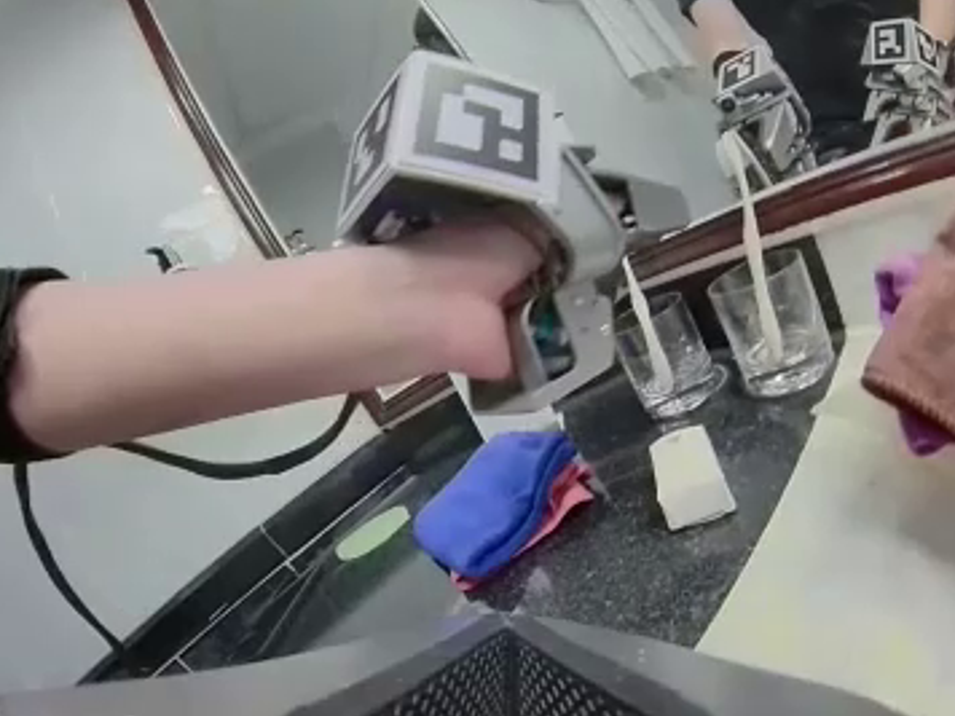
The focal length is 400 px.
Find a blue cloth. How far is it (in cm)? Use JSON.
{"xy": [476, 526], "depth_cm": 32.8}
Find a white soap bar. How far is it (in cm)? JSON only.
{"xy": [685, 465], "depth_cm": 24.0}
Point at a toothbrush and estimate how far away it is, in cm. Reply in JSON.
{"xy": [773, 339], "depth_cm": 26.9}
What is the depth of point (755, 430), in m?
0.27
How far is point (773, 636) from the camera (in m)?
0.14
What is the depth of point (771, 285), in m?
0.25
